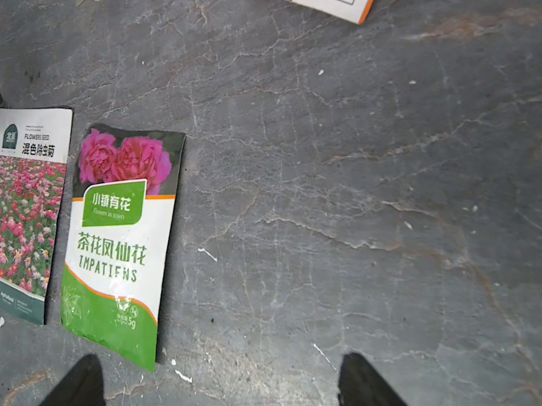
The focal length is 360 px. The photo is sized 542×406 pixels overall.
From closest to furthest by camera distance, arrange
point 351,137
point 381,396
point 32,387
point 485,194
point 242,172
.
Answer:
point 381,396 → point 485,194 → point 351,137 → point 242,172 → point 32,387

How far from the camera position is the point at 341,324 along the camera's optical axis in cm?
19.9

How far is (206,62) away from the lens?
234 millimetres

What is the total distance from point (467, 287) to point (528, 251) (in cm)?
2.8

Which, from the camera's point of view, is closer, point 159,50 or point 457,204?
point 457,204

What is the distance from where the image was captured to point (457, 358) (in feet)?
0.59

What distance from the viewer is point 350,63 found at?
0.651ft

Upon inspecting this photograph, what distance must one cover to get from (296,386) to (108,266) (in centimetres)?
14.6

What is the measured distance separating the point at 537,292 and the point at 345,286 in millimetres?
77

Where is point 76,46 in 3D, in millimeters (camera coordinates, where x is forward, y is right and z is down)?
(285, -170, -127)

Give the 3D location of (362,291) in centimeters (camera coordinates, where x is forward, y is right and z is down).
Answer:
(19.6, 4.4, 4.0)

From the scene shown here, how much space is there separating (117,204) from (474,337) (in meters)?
0.22

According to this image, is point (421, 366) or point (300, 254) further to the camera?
point (300, 254)

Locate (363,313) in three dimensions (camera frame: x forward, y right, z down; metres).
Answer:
(0.195, 0.044, 0.050)

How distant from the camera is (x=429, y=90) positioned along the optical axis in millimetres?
184

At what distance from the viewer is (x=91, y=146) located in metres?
0.26

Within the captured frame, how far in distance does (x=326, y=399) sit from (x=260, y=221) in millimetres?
91

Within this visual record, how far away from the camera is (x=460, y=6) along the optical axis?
7.07 inches

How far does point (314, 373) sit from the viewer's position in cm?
20.4

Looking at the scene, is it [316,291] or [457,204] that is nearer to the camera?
[457,204]

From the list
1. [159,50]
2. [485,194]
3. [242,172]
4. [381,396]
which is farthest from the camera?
[159,50]

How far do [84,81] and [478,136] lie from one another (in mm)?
279

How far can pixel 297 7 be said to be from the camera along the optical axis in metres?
0.21
